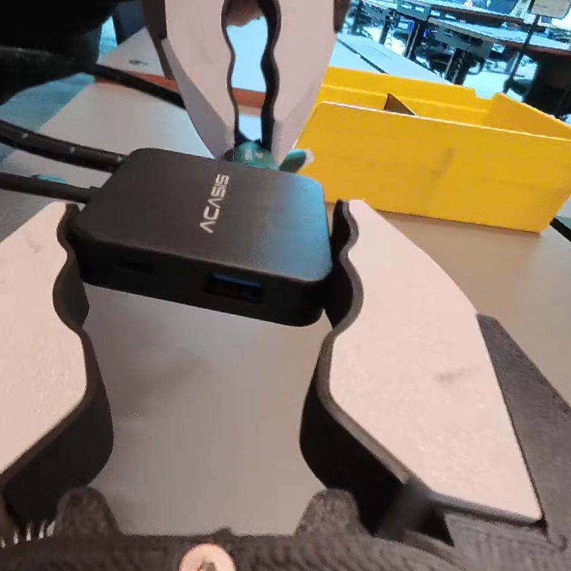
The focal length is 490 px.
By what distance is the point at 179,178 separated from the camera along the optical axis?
131mm

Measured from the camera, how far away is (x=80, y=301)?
99mm

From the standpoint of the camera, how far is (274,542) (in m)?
0.056

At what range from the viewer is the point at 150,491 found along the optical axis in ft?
0.691

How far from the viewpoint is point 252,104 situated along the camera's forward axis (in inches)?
29.77

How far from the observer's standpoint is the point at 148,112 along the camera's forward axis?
0.632m

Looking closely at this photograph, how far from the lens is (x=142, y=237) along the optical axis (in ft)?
0.342

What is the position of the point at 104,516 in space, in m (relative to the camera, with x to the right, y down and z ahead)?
(-0.023, 0.027, 0.059)

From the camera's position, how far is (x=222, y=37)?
171mm

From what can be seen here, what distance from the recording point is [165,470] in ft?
0.720
